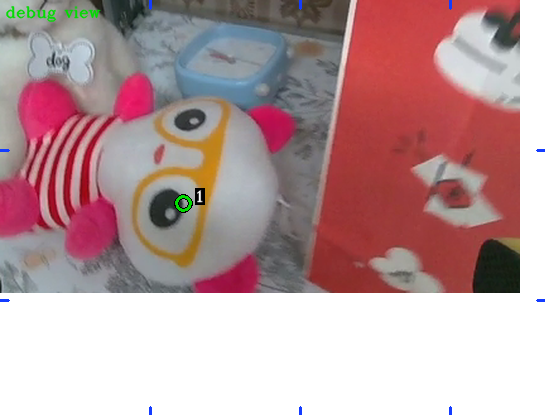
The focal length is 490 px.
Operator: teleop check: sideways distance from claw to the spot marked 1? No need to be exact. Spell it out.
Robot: left by three centimetres
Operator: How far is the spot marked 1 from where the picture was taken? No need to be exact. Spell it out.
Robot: twenty-eight centimetres
